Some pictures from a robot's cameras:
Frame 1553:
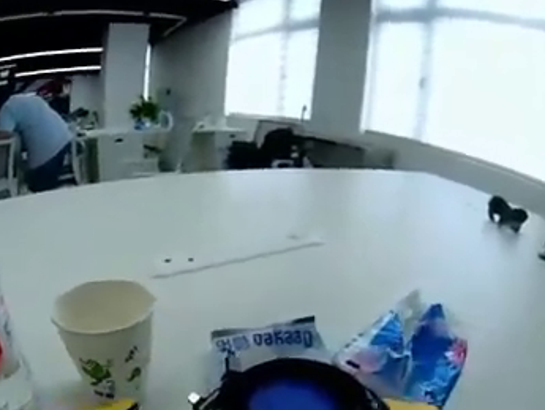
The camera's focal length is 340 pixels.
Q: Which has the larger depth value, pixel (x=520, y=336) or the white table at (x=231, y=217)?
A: white table at (x=231, y=217)
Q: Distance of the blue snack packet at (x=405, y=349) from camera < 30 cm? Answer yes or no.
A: yes
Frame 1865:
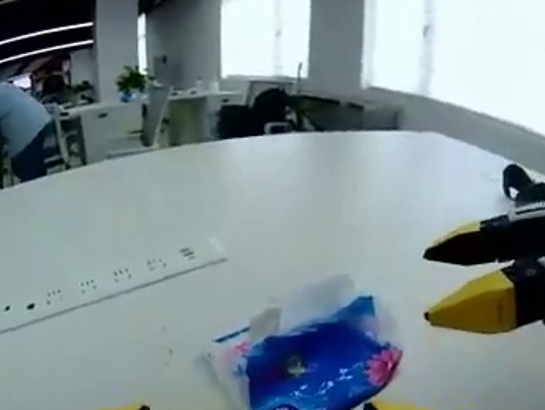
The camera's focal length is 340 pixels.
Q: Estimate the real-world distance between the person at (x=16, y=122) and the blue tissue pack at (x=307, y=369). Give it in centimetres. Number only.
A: 242.7
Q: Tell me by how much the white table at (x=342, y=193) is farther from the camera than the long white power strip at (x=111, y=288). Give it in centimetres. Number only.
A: 29.0
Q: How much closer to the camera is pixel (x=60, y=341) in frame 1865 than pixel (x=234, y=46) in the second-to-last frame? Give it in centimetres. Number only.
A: 410.8
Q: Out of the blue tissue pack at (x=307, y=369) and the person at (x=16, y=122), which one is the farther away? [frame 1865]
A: person
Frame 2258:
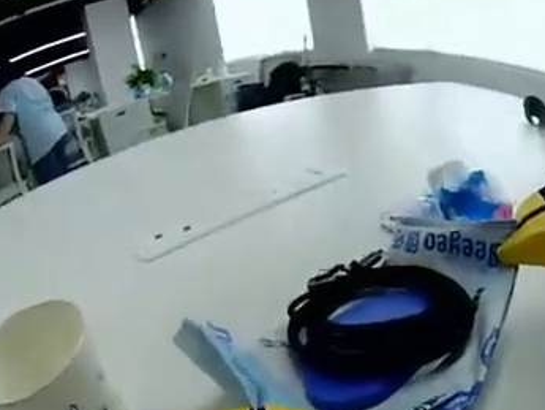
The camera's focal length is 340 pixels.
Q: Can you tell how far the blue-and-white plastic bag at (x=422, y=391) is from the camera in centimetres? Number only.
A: 13.2
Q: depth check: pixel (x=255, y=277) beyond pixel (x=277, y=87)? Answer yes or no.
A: no
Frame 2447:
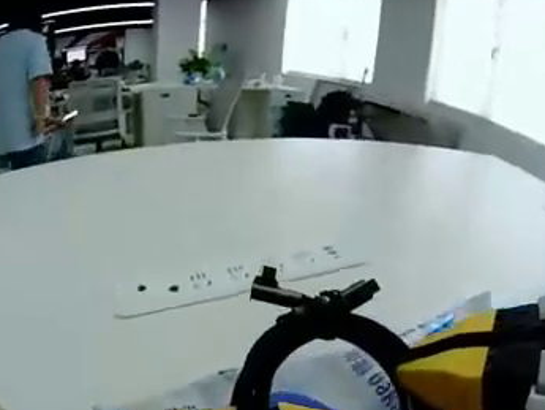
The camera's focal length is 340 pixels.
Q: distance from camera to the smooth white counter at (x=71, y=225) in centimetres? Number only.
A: 41.7
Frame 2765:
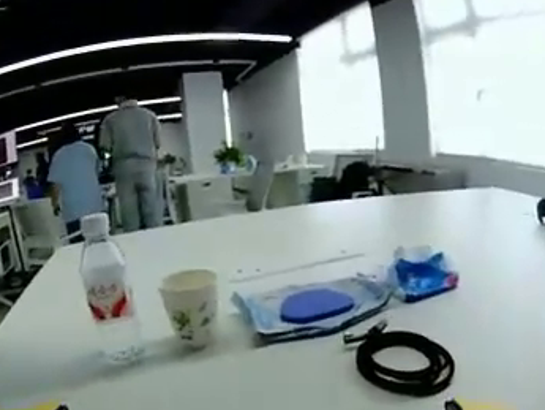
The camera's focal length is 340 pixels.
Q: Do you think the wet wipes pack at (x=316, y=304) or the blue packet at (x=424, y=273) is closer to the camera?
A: wet wipes pack
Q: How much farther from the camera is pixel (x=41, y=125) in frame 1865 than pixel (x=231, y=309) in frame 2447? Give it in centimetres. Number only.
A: 160.8
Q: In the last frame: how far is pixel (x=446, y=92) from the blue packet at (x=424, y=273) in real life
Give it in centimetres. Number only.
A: 270.5
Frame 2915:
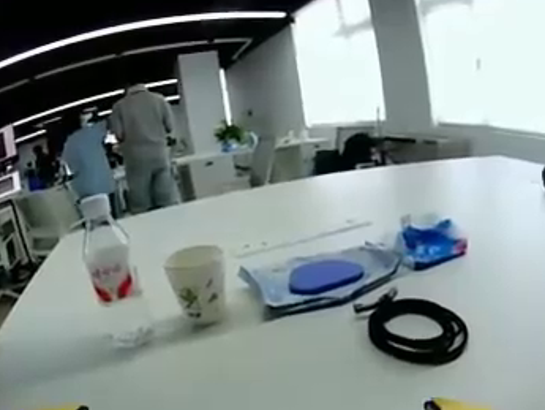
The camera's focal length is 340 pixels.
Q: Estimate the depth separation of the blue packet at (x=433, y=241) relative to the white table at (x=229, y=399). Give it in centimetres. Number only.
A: 25.9
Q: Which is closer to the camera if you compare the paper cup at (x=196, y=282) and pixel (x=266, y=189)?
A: paper cup at (x=196, y=282)
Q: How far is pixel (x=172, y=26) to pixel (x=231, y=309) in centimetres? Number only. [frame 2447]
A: 569.1
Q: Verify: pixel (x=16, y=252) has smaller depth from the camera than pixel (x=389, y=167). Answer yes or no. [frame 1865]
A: yes
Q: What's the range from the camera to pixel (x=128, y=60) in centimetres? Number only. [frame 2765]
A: 470.3
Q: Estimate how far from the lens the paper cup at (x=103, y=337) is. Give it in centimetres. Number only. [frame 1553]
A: 17.1
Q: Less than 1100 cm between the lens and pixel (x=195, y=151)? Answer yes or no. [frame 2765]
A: yes
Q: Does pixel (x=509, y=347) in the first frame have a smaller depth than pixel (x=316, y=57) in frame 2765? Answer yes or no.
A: yes
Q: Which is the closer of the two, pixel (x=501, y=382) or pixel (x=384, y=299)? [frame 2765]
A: pixel (x=501, y=382)
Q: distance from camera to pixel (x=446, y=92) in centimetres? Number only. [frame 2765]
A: 259.4
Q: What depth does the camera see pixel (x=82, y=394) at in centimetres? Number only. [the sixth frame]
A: 25.7
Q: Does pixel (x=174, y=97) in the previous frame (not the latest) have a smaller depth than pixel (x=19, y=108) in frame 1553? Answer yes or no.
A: no
